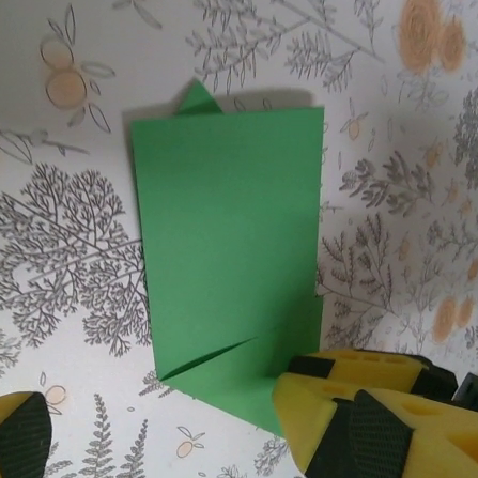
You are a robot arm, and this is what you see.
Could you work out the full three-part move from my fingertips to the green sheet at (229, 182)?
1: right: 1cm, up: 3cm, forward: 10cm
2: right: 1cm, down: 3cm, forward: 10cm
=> 1: right: 1cm, up: 3cm, forward: 10cm
